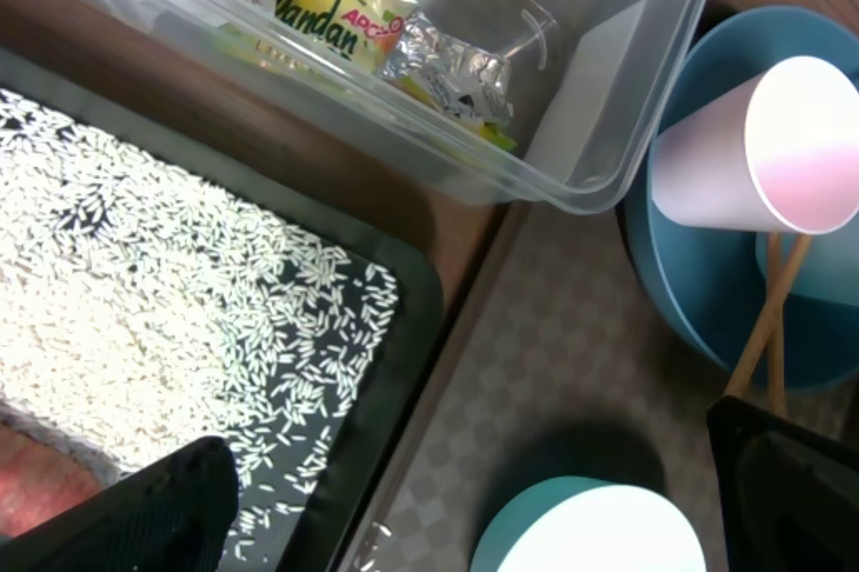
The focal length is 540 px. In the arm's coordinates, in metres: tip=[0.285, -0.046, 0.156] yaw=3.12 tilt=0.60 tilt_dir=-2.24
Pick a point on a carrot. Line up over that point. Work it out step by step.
Carrot: pixel (15, 471)
Going straight down, the gripper lands at: (344, 350)
Error right in the image ≈ -0.113 m
Error up in the image ≈ -0.034 m
Image right, in the arm's axes = (cos(yaw), sin(yaw)) = (cos(3.12), sin(3.12)) = (-1.000, 0.022)
Image up, in the arm's axes = (-sin(yaw), cos(yaw)) = (-0.022, -1.000)
Move = error right * image right + error up * image up = -0.113 * (-1.000, 0.022) + (-0.034) * (-0.022, -1.000) = (0.114, 0.032) m
New position = tip + move = (0.285, -0.046) + (0.114, 0.032) = (0.399, -0.014) m
Length of the move = sqrt(0.114^2 + 0.032^2) = 0.118 m
Already lined up (within 0.02 m)? 0.118 >= 0.02, so no
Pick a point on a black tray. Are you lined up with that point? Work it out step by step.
Black tray: pixel (422, 332)
Going straight down, the gripper lands at: (344, 350)
Error right in the image ≈ 0.035 m
Error up in the image ≈ 0.008 m
Image right, in the arm's axes = (cos(yaw), sin(yaw)) = (cos(3.12), sin(3.12)) = (-1.000, 0.022)
Image up, in the arm's axes = (-sin(yaw), cos(yaw)) = (-0.022, -1.000)
Move = error right * image right + error up * image up = 0.035 * (-1.000, 0.022) + 0.008 * (-0.022, -1.000) = (-0.035, -0.007) m
New position = tip + move = (0.285, -0.046) + (-0.035, -0.007) = (0.250, -0.053) m
Length of the move = sqrt((-0.035)^2 + (-0.007)^2) = 0.036 m
Lined up (within 0.02 m)? 0.036 >= 0.02, so no
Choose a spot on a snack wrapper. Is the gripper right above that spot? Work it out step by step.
Snack wrapper: pixel (347, 32)
Going straight down, the gripper lands at: (344, 350)
Error right in the image ≈ -0.003 m
Error up in the image ≈ 0.140 m
Image right, in the arm's axes = (cos(yaw), sin(yaw)) = (cos(3.12), sin(3.12)) = (-1.000, 0.022)
Image up, in the arm's axes = (-sin(yaw), cos(yaw)) = (-0.022, -1.000)
Move = error right * image right + error up * image up = -0.003 * (-1.000, 0.022) + 0.140 * (-0.022, -1.000) = (0.000, -0.140) m
New position = tip + move = (0.285, -0.046) + (0.000, -0.140) = (0.285, -0.186) m
Length of the move = sqrt(0.000^2 + (-0.140)^2) = 0.140 m
Lined up (within 0.02 m)? 0.140 >= 0.02, so no
